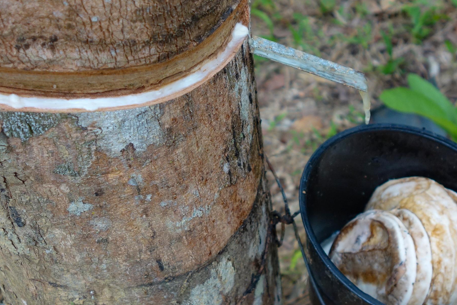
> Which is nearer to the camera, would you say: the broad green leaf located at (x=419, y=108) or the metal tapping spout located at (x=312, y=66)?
The metal tapping spout, by the look of it.
